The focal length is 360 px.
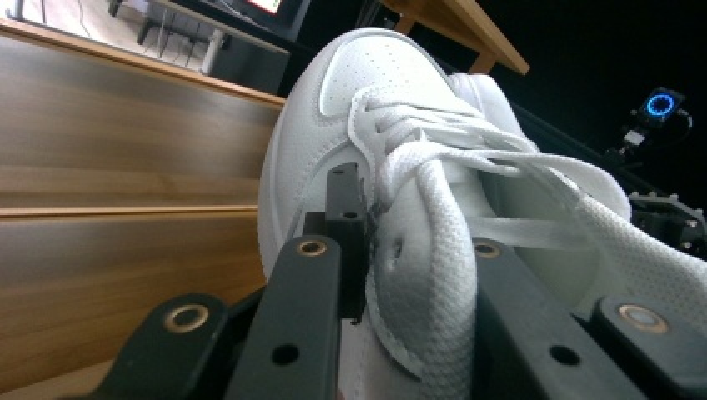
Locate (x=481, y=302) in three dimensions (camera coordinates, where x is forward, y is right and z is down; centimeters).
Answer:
(6.7, 2.3, 1.9)

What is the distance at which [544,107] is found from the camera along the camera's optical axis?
3.863ft

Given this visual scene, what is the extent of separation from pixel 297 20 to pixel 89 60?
64.41 inches

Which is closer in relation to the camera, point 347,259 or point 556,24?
point 347,259

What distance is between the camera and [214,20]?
1269 mm

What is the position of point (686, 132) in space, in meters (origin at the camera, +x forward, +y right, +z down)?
(0.983, 0.909, -0.186)

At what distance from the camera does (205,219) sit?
19.75 inches

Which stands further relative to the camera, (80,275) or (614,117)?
(614,117)

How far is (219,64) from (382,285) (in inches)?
84.32

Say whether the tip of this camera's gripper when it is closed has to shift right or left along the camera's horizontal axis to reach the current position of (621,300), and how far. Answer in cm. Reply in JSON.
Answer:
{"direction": "right", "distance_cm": 4.2}

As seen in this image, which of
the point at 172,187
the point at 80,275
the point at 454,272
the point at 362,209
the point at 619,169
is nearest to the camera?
the point at 454,272

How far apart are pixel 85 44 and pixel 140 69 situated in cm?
4.4

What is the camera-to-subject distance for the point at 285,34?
1.767 m

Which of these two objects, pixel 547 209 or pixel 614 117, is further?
pixel 614 117

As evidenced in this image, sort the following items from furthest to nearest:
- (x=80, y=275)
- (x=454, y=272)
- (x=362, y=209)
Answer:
(x=80, y=275) → (x=362, y=209) → (x=454, y=272)

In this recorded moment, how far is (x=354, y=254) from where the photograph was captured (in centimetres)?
8.7

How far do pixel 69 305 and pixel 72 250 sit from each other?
0.068 meters

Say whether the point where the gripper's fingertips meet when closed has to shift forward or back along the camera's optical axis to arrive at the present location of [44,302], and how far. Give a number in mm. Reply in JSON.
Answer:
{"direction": "forward", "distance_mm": 193}

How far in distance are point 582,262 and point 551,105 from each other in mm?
1260

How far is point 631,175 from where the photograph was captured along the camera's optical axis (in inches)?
41.06

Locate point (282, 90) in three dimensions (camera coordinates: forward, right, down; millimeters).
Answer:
(1896, -372, -575)

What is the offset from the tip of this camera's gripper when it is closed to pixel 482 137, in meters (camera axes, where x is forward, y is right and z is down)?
(0.015, 0.039, -0.017)

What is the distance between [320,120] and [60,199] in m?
0.370

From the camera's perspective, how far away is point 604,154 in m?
1.061

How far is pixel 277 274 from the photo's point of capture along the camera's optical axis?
0.069m

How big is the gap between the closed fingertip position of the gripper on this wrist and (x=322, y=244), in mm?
34

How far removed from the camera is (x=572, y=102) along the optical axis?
113.0cm
